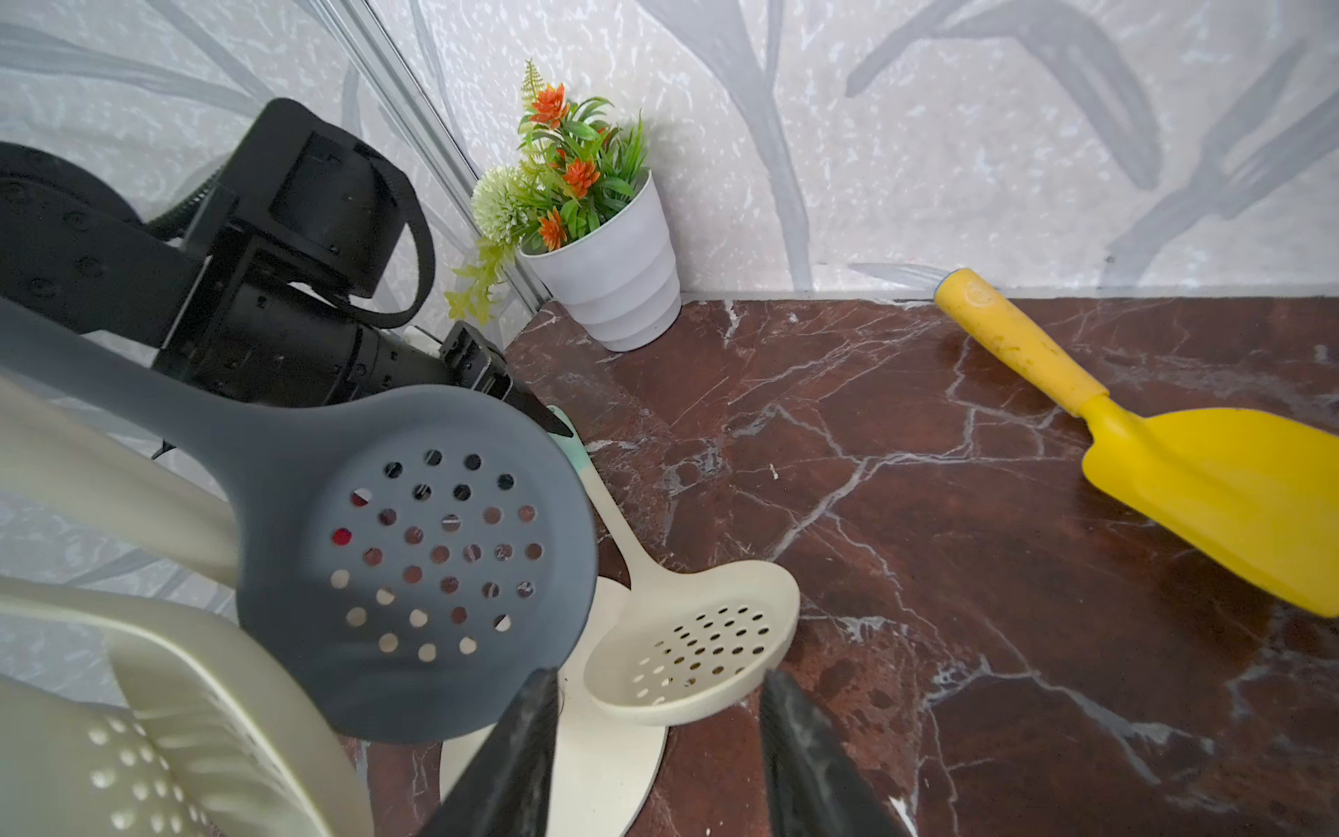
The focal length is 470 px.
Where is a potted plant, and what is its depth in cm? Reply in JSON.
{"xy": [569, 210], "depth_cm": 35.3}
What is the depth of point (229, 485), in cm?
13.0
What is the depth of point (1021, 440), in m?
0.240
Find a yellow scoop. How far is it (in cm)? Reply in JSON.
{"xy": [1201, 469], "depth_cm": 19.4}
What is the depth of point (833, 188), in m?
0.350
